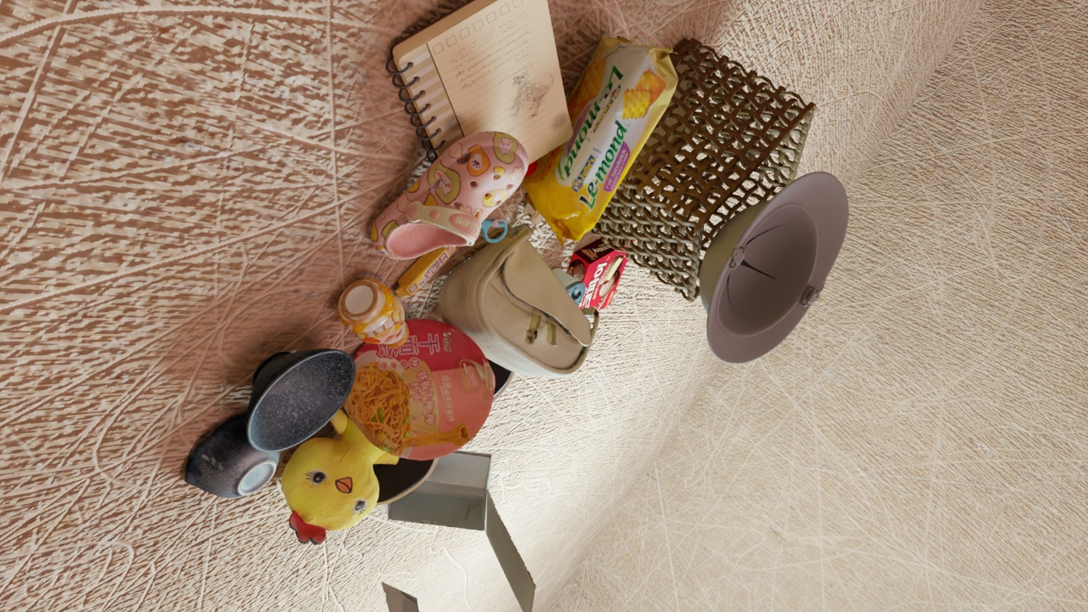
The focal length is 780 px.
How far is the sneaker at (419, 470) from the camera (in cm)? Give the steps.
Edges: (379, 495), (512, 373)
Real size parallel to the image plane ≈ 26.1 cm
Size in pixels = √((512 - 379)² + (495 - 373)²) = 180 px
Distance from the camera = focal length × real size / size in pixels = 780 × 26.1 / 180 = 113.1 cm
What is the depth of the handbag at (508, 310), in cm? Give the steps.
Edges: (476, 251), (568, 375)
Real size parallel to the image plane ≈ 20.6 cm
Size in pixels = √((568 - 476)² + (375 - 251)²) = 154 px
Distance from the camera = focal length × real size / size in pixels = 780 × 20.6 / 154 = 104.3 cm
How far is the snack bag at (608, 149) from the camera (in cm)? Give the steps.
Edges: (663, 48), (559, 241)
Real size parallel to the image plane ≈ 26.0 cm
Size in pixels = √((663 - 559)² + (241 - 48)²) = 219 px
Distance from the camera = focal length × real size / size in pixels = 780 × 26.0 / 219 = 92.6 cm
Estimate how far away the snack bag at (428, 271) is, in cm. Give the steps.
Edges: (445, 246), (397, 296)
Real size parallel to the image plane ≈ 8.4 cm
Size in pixels = √((445 - 397)² + (296 - 246)²) = 69 px
Distance from the camera = focal length × real size / size in pixels = 780 × 8.4 / 69 = 95.0 cm
